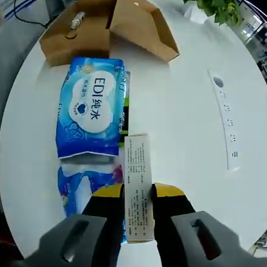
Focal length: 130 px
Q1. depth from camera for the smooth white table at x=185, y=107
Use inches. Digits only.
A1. 9.8

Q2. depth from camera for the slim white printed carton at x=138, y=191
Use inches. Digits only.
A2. 4.5

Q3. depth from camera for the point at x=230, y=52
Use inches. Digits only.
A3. 14.5

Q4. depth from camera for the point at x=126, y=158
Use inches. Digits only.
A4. 5.3

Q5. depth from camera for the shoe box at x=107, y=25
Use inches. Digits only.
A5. 6.6

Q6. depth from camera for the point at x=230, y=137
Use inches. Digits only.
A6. 9.8

